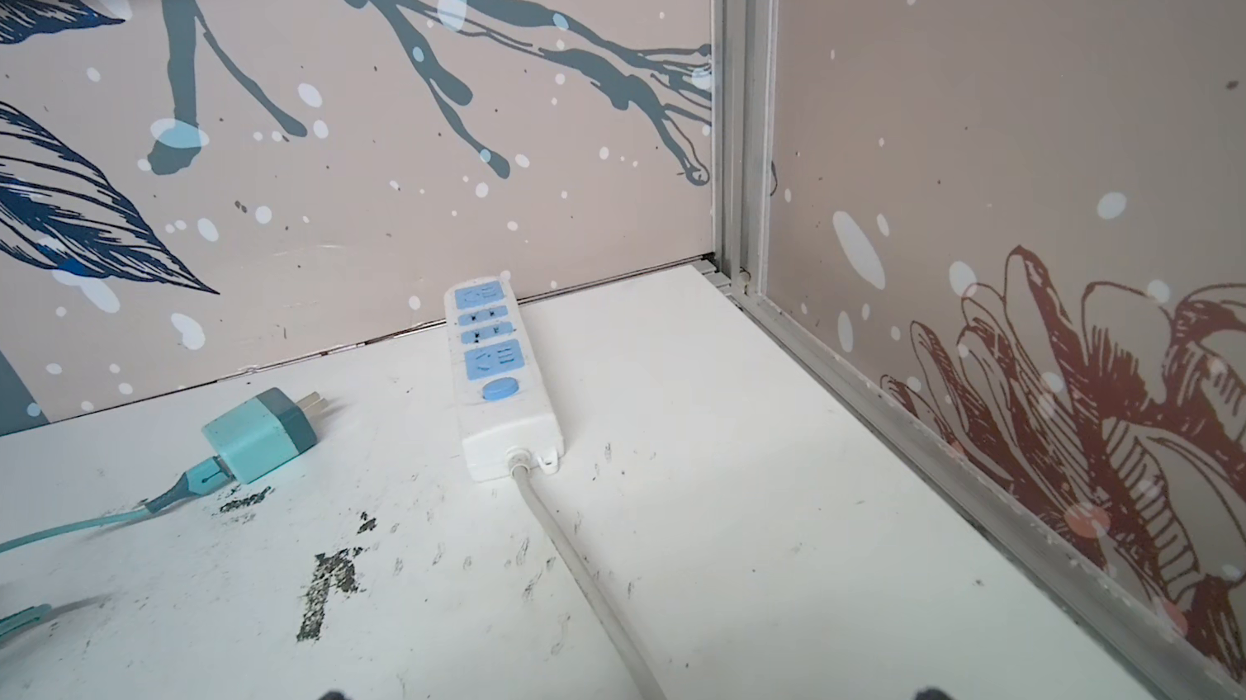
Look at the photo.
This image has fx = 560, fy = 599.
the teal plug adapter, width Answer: 42 millimetres
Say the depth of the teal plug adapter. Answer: 310 millimetres
